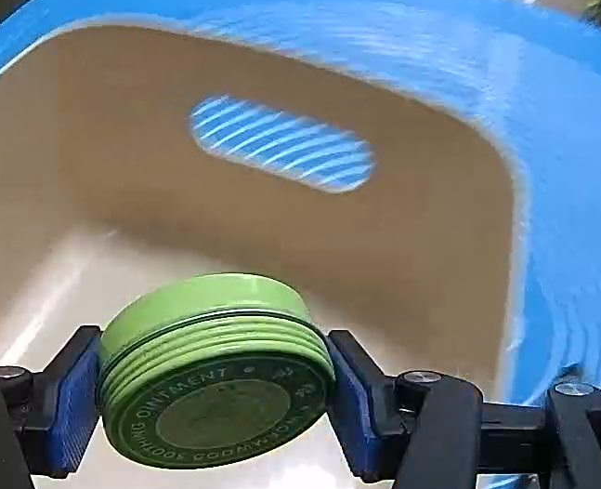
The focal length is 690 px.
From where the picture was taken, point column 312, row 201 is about 31.5 centimetres away.
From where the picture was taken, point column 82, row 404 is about 10.8 centimetres away.
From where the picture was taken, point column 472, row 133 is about 26.0 centimetres away.
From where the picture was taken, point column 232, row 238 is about 34.0 centimetres away.
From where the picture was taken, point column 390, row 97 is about 27.0 centimetres away.
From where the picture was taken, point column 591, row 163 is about 43.6 centimetres away.
